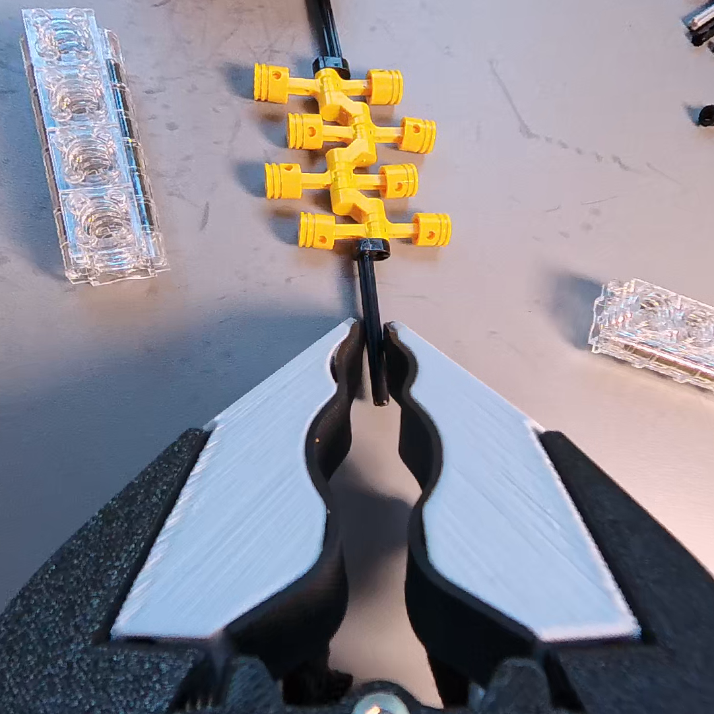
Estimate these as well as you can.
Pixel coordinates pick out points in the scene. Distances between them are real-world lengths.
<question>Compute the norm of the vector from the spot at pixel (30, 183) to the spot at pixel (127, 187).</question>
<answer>33 mm</answer>
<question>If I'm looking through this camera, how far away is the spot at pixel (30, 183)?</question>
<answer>148 mm</answer>
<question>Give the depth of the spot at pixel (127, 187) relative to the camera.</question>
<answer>136 mm</answer>
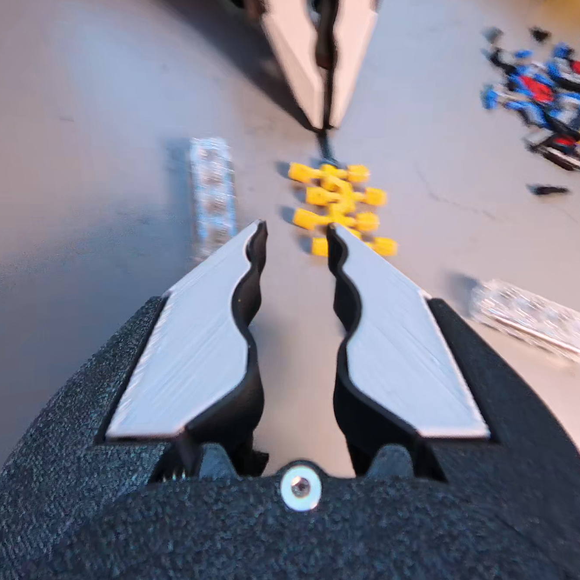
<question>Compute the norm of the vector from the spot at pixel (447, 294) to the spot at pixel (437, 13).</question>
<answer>243 mm</answer>
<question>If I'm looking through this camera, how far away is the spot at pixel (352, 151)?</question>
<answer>216 mm</answer>
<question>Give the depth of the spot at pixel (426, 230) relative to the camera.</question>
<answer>206 mm</answer>
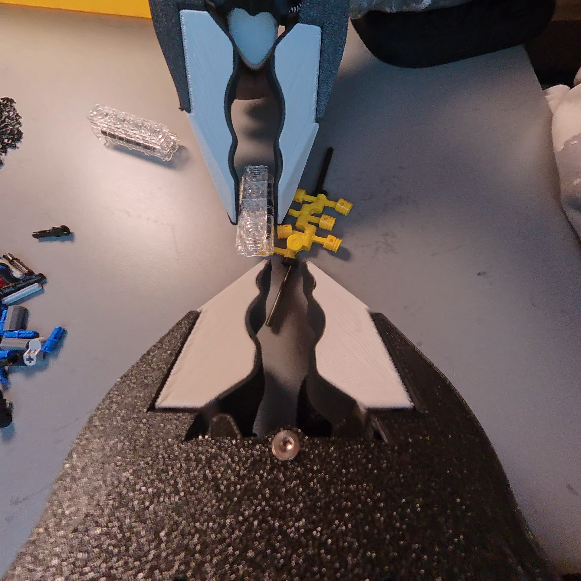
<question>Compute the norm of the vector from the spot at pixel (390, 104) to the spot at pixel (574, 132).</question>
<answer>132 mm</answer>
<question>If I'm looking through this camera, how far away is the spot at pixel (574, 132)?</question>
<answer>175 mm</answer>
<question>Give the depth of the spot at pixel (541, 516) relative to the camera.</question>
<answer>123 mm</answer>
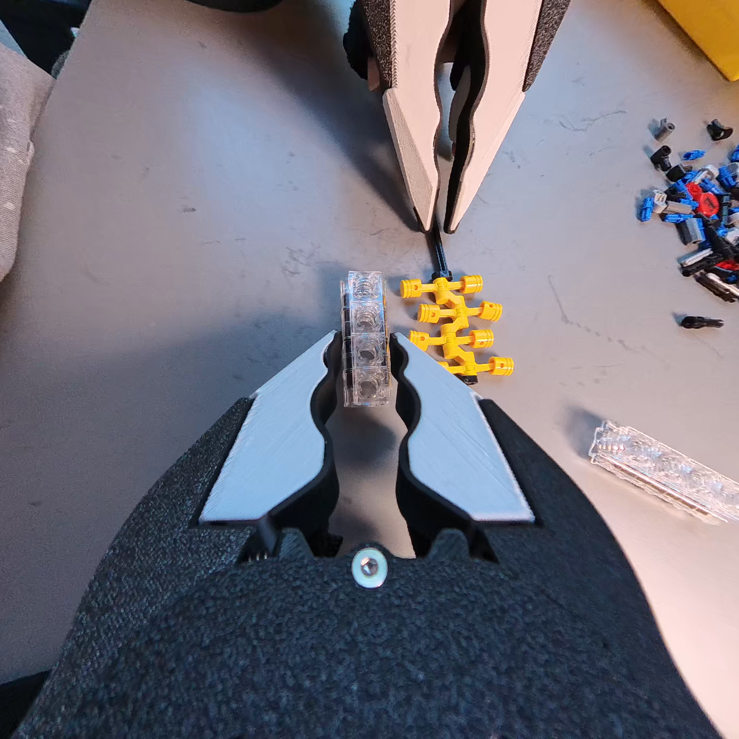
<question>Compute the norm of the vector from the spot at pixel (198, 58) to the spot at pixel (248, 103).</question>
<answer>45 mm</answer>
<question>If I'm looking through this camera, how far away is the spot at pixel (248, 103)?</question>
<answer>191 mm</answer>
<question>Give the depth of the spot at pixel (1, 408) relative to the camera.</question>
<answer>138 mm</answer>
